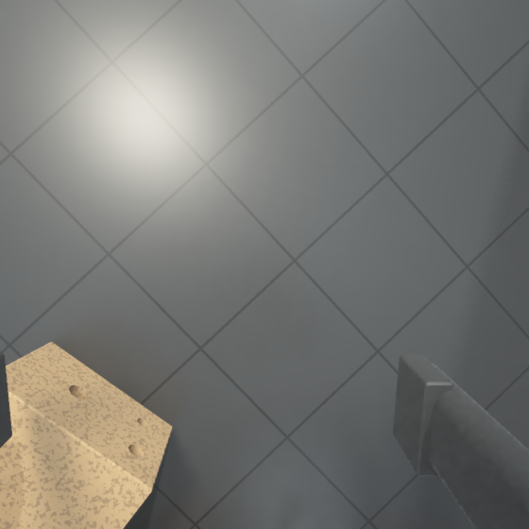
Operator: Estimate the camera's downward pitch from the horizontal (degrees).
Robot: 85
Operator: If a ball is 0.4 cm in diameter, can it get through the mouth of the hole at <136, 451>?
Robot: yes
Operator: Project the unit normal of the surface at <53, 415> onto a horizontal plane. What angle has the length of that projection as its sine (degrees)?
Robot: 89
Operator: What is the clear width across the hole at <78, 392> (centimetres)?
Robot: 0.7
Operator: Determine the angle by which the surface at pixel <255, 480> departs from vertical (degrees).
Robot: 90
